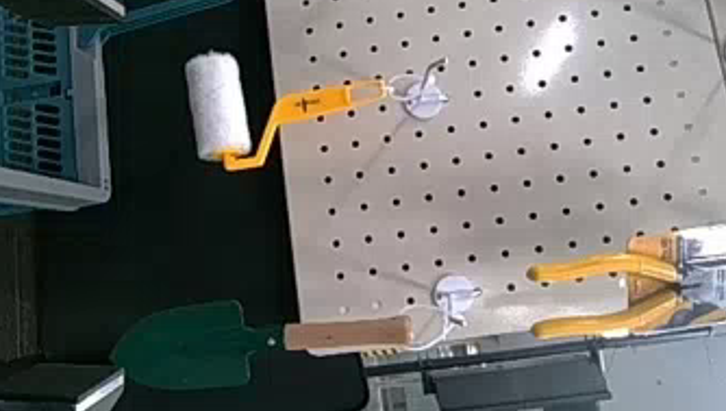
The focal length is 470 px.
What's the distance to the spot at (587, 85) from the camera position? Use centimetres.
About 41.8 cm
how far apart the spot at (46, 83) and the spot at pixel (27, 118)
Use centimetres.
About 3.2 cm
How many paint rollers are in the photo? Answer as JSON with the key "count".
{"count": 1}
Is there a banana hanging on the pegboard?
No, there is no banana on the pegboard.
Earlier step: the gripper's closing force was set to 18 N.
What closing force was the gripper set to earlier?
18 N
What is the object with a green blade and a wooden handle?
It is a garden trowel.
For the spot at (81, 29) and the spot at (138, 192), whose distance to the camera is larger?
The spot at (138, 192)
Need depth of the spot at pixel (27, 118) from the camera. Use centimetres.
About 34.5 cm
